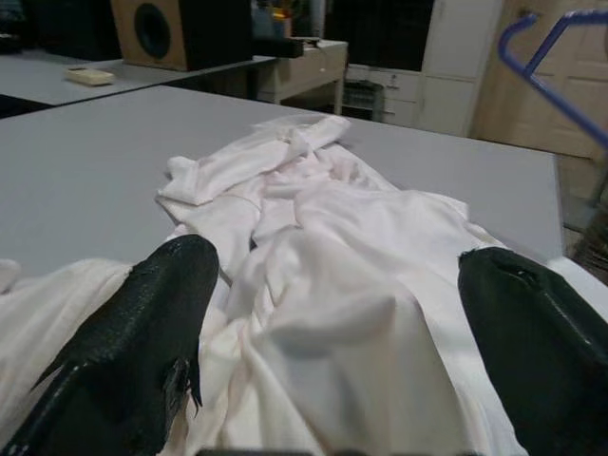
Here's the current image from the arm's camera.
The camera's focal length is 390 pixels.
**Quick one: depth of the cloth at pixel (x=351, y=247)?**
About 17.1 cm.

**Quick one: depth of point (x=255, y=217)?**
About 30.1 cm.

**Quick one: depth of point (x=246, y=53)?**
About 100.4 cm.

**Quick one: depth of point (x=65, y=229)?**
About 30.4 cm.

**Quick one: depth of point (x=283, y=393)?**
About 12.7 cm.

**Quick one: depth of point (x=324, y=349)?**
About 12.6 cm.

